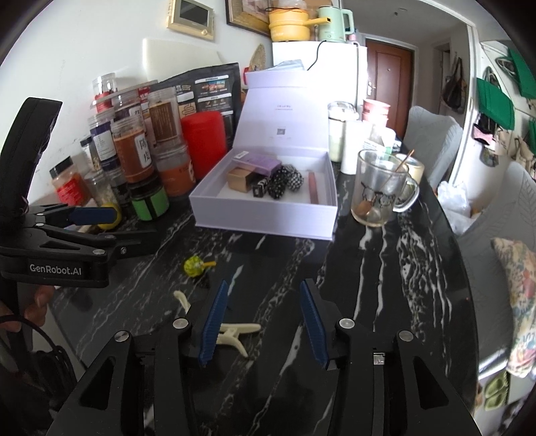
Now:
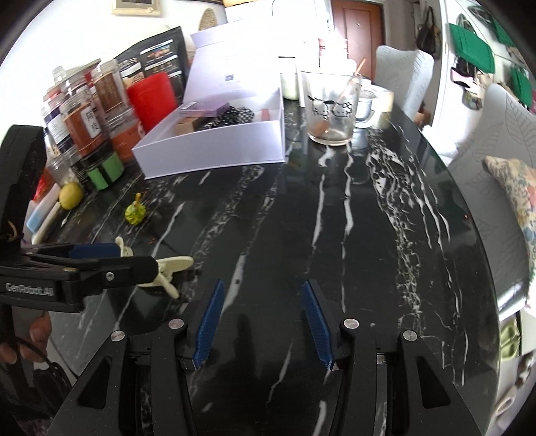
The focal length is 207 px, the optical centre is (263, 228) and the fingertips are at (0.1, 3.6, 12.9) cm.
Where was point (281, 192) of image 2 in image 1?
[330, 272]
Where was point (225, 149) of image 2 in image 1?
[283, 220]
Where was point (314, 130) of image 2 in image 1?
[357, 209]
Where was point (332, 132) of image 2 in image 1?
[372, 213]
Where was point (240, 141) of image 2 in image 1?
[298, 217]
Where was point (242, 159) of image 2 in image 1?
[295, 232]
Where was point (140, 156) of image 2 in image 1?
[195, 205]
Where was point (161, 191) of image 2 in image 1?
[216, 246]
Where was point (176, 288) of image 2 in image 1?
[244, 348]
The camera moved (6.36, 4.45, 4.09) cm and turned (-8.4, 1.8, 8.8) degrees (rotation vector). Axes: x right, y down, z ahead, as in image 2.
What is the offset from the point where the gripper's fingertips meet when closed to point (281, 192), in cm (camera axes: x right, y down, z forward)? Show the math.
Match in image 1: (330, 272)
Lens distortion: too large to triangulate
Depth by eye ≈ 22.0 cm
Right of the camera = (x - centre x) * depth / focal length = (281 - 263) * 22.0 / 207 = 1.9 cm
Down from the camera = (y - centre y) * depth / focal length = (192 - 228) * 22.0 / 207 = -3.8 cm
From the fingertips = (right, down, depth) - fingertips = (1.9, -3.8, 22.0) - (0.1, 3.6, 12.9) = (1.8, -7.4, 9.1) cm
Between the fingers? no
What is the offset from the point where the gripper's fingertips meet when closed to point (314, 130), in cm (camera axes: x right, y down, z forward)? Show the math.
Match in image 1: (357, 209)
Lens distortion: too large to triangulate
Depth by eye ≈ 27.0 cm
Right of the camera ≈ 7.3 cm
Down from the camera ≈ -14.3 cm
From the fingertips = (right, down, depth) - fingertips = (7.3, -14.3, 27.0) - (0.1, 3.6, 12.9) = (7.2, -17.9, 14.1) cm
Between the fingers? no
